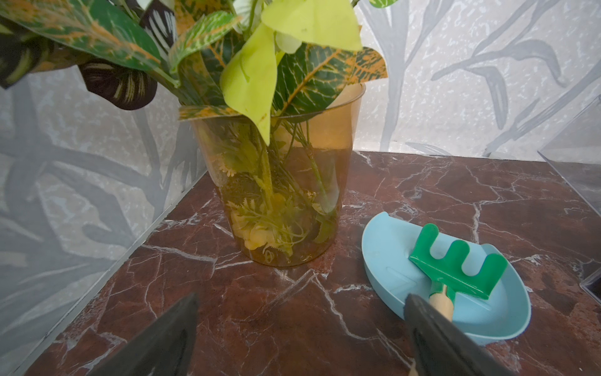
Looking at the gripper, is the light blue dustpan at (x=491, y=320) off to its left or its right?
Confirmed: right.
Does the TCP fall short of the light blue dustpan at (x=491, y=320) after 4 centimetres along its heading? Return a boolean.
true
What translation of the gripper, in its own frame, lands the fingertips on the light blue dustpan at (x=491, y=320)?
Move the gripper 17.2 centimetres right, 9.7 centimetres down and 5.5 centimetres forward.
